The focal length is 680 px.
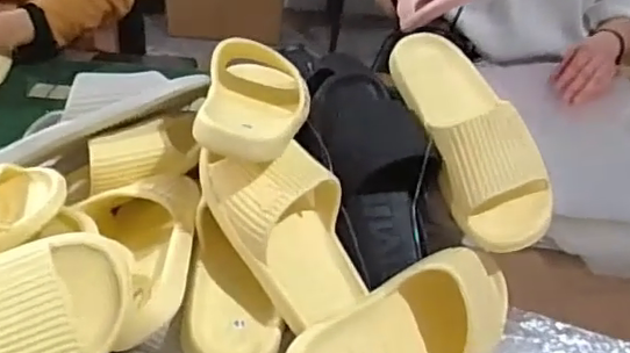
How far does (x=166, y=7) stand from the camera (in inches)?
89.80

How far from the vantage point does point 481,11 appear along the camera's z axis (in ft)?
3.834

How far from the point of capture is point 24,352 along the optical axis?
1.509 ft

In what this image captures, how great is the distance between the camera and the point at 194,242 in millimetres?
618

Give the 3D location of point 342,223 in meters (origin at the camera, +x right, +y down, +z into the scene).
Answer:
(0.025, 0.043, 0.624)

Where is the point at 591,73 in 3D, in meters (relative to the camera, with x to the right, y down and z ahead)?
(0.413, -0.154, 1.012)

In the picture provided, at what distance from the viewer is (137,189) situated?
2.052ft

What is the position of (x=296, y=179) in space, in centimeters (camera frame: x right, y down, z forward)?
(-1.5, 0.3, 58.1)

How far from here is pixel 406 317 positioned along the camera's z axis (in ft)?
1.905

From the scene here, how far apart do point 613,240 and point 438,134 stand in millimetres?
279

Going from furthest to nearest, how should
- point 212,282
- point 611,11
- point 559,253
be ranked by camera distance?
point 611,11
point 559,253
point 212,282

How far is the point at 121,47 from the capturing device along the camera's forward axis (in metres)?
1.309

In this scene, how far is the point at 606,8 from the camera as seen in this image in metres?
1.208

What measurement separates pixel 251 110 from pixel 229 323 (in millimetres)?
192

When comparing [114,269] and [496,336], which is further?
[496,336]

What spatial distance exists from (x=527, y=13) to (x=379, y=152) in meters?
0.650

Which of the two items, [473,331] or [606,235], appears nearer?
[473,331]

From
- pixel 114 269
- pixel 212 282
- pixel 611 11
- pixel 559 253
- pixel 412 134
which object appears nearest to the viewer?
pixel 114 269

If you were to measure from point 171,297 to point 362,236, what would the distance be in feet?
0.602

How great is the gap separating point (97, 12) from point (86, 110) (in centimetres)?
46.3

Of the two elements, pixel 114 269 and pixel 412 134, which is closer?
pixel 114 269

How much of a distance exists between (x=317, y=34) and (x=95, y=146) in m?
1.830

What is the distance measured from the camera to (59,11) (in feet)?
3.392
